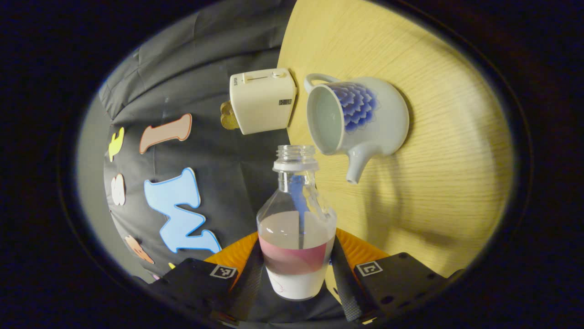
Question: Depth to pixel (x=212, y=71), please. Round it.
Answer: 37 cm

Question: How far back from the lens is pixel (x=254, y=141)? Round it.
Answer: 51 cm

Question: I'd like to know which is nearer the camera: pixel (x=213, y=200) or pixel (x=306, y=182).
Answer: pixel (x=306, y=182)

